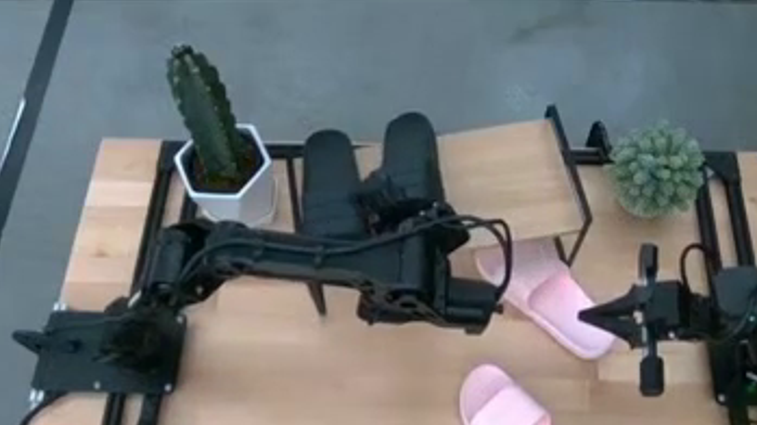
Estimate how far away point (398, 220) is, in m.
0.835
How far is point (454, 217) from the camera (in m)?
0.799
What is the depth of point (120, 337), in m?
0.892
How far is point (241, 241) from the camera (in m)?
0.686
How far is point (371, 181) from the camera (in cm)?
78.9
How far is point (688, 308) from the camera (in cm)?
82.7
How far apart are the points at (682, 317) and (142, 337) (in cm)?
67.5
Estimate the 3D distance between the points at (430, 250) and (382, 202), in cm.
11.3
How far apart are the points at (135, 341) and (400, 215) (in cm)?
39.1
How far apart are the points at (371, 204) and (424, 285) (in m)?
0.151
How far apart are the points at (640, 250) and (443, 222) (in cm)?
26.0
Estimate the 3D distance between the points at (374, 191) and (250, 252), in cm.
16.8
